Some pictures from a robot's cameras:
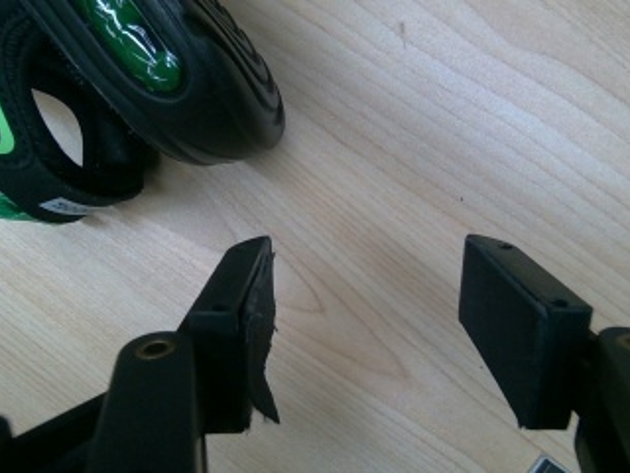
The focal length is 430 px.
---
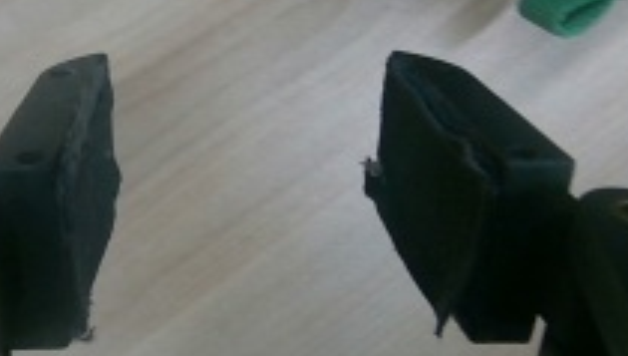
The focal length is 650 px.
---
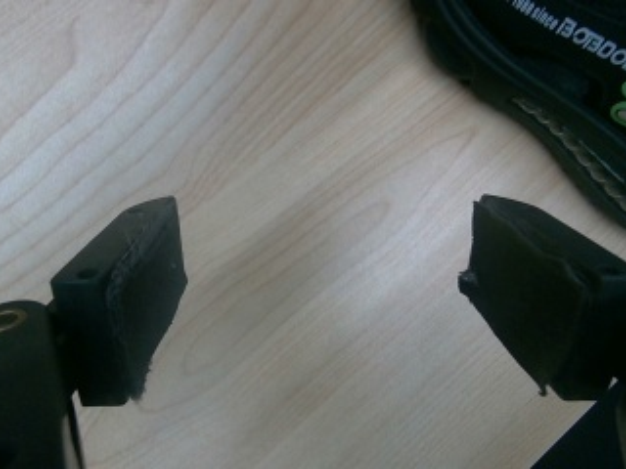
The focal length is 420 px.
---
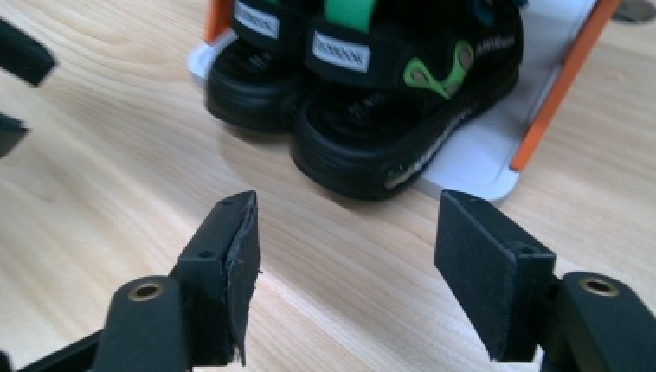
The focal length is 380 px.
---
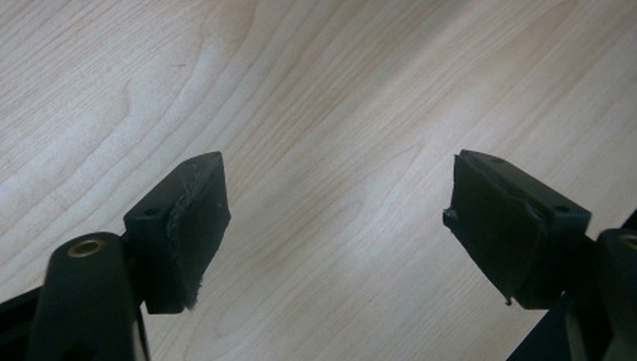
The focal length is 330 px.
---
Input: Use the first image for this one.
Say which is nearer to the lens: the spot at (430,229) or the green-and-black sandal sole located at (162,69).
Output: green-and-black sandal sole located at (162,69)
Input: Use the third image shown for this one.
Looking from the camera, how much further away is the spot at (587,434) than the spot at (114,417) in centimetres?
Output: 2.7
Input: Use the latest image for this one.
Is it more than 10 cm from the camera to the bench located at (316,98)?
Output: Yes.
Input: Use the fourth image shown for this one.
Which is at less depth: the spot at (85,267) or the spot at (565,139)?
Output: spot at (85,267)
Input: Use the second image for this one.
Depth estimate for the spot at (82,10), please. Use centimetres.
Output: 15.6
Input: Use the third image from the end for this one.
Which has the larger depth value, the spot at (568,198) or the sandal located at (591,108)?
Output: spot at (568,198)
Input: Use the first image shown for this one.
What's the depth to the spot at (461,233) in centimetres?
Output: 15.8
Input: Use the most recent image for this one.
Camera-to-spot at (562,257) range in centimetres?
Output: 7.2
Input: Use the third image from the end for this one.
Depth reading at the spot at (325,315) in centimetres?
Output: 17.0
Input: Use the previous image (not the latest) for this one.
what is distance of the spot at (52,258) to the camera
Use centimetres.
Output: 19.8
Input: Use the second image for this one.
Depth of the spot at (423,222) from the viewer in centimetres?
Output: 9.8
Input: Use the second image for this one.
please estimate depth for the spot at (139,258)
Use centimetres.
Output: 16.8
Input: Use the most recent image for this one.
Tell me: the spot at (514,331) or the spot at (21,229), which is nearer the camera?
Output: spot at (21,229)
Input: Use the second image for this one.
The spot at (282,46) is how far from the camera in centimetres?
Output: 16.9
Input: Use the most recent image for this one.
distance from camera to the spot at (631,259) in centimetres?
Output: 6.1
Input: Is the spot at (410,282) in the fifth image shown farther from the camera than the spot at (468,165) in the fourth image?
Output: No.
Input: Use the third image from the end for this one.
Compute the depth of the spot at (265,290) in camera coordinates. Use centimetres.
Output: 16.6
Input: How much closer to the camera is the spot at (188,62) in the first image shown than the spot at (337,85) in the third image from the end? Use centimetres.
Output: 7.5
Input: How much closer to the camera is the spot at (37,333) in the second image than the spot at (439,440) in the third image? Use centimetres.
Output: 9.5
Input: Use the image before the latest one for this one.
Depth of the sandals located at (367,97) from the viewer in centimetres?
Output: 20.2
